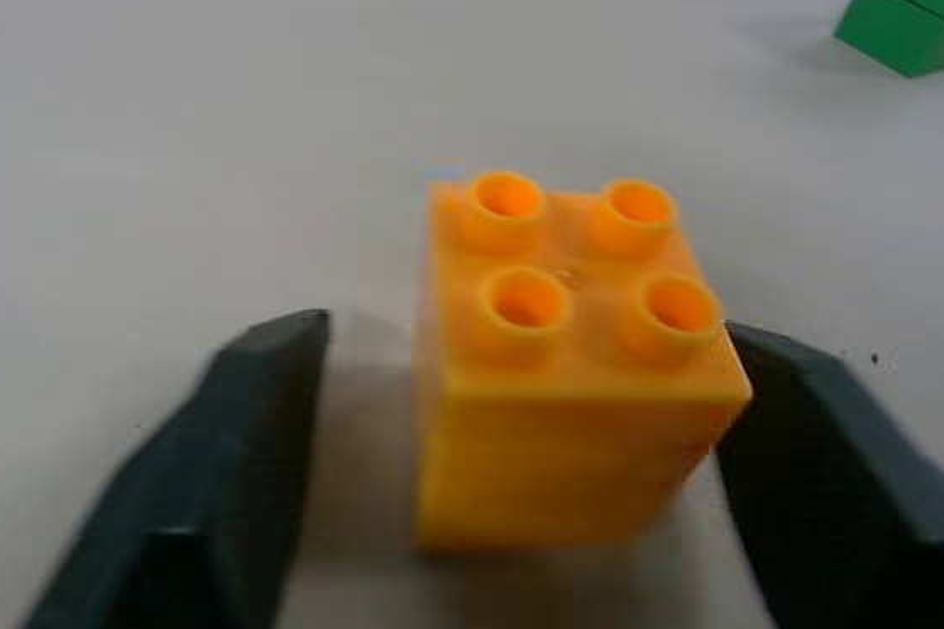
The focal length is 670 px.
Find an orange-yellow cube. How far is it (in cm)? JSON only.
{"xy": [579, 372], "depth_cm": 7.1}
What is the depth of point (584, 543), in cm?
8.9
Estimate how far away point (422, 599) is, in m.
0.084
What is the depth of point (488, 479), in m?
0.079
